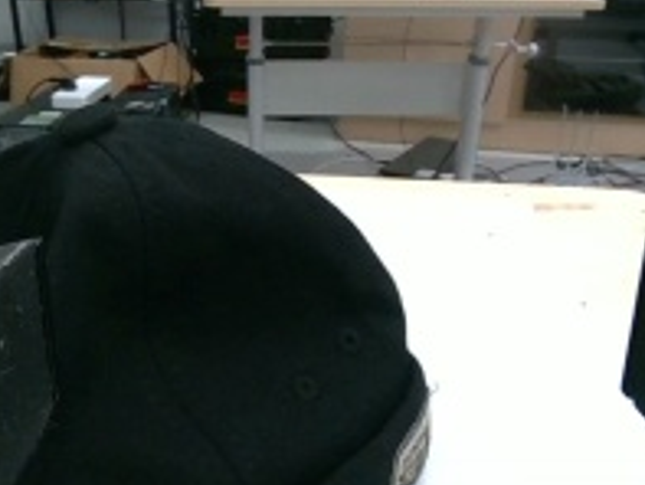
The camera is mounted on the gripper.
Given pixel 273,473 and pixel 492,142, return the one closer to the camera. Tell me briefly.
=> Pixel 273,473, it seems.
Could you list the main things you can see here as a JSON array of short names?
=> ["black cap", "white tabletop", "cardboard box", "white device", "desk with grey legs", "cables"]
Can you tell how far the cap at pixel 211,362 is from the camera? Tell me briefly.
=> Estimated at 184 mm.
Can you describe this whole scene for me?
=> A black cap fills much of the foreground, in front of a bright white tabletop. Behind it is a cluttered indoor space with an open cardboard box, another desk with grey metal legs, and loose cables on the floor. Parts of dark objects also show at the left and right edges of the view.
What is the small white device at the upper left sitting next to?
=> An open cardboard box
